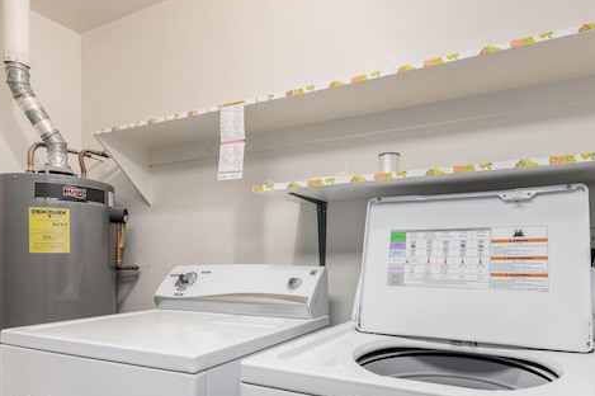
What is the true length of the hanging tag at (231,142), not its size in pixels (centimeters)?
21 cm
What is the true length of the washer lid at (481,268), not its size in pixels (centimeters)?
53 cm
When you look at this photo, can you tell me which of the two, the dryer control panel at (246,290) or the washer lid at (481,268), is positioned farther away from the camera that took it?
the dryer control panel
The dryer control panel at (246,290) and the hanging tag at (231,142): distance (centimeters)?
43 cm
